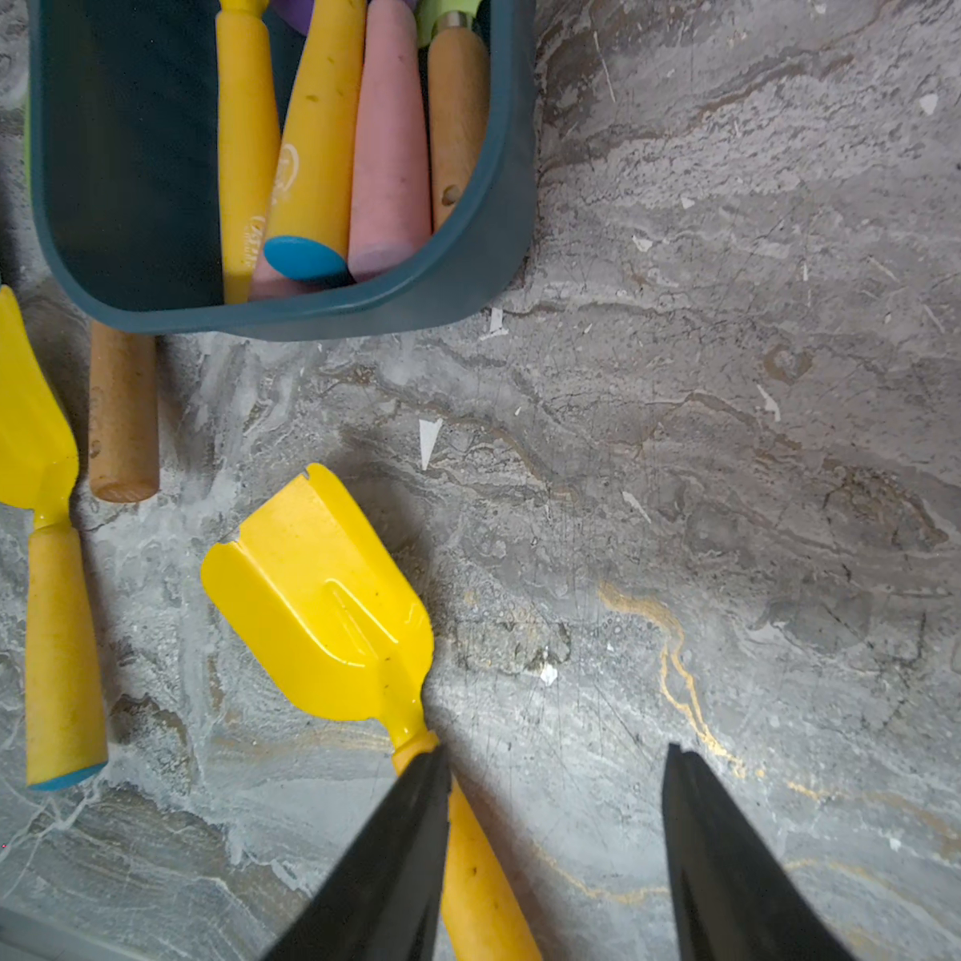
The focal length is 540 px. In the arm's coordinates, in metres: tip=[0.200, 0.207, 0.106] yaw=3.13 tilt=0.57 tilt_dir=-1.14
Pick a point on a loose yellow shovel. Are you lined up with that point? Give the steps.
Loose yellow shovel: at (321, 615)
Spot straight below the gripper: (637, 642)
Error right in the image ≈ -0.124 m
Error up in the image ≈ 0.003 m
Image right, in the arm's axes = (cos(yaw), sin(yaw)) = (cos(3.13), sin(3.13)) = (-1.000, 0.012)
Image up, in the arm's axes = (-sin(yaw), cos(yaw)) = (-0.012, -1.000)
Move = error right · image right + error up · image up = -0.124 · (-1.000, 0.012) + 0.003 · (-0.012, -1.000) = (0.124, -0.004) m
Goal = tip + move = (0.200, 0.207) + (0.124, -0.004) = (0.324, 0.203) m
Length of the move = √(0.124² + (-0.004)²) = 0.124 m
Lined up (within 0.02 m)? 0.124 ≥ 0.02, so no
